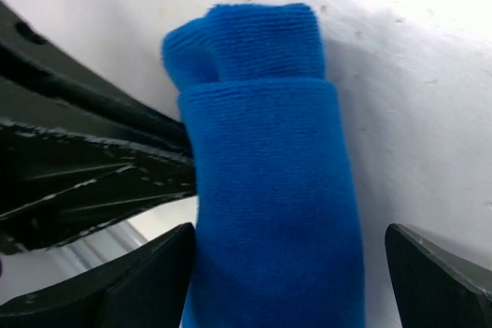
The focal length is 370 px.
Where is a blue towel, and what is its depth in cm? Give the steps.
Location: (274, 321)
Edge pixels: (199, 211), (355, 201)
Size in pixels = sqrt((355 - 199)**2 + (211 - 201)**2) = 156 px
Real size ~ 5.7 cm
Depth = focal length * real size / size in pixels = 370 * 5.7 / 156 = 13.5 cm
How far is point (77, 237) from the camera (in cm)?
14.6
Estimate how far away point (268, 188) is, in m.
0.12
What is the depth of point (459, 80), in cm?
13.0
